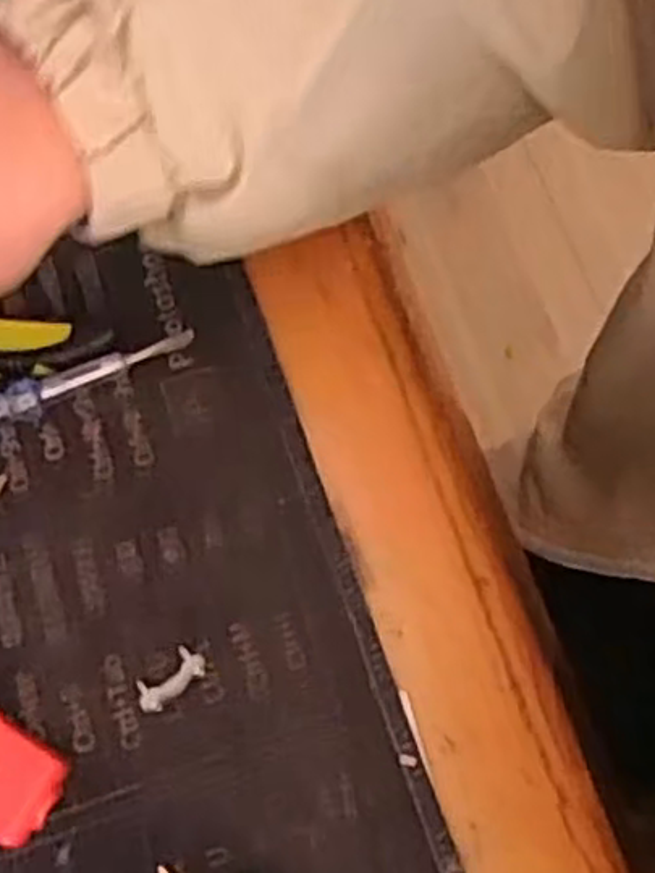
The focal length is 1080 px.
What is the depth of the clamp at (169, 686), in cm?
30.2
